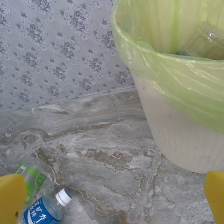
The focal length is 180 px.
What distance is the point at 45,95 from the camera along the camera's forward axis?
62.4 centimetres

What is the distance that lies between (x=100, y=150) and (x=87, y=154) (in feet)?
0.113

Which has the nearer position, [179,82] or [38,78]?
[179,82]

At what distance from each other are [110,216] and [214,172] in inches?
13.28

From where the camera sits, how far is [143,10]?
0.967 ft

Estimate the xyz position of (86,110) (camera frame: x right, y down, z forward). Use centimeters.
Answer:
(-8.0, -0.4, 56.1)

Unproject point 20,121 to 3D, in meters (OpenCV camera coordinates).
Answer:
(-0.310, 0.031, 0.614)

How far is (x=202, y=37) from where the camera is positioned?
1.192 ft

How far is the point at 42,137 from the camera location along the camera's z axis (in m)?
0.544

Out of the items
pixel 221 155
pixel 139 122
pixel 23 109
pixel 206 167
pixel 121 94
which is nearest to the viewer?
pixel 221 155

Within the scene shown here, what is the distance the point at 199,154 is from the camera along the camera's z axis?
287mm

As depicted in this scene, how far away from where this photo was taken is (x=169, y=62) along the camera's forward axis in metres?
0.158

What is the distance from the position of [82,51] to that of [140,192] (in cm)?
37.5

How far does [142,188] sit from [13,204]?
337 millimetres

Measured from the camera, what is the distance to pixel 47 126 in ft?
1.852

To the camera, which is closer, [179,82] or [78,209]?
[179,82]

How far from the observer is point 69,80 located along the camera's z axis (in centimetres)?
57.1

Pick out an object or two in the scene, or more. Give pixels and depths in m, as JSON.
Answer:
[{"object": "bin", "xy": [196, 135], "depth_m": 0.237}]
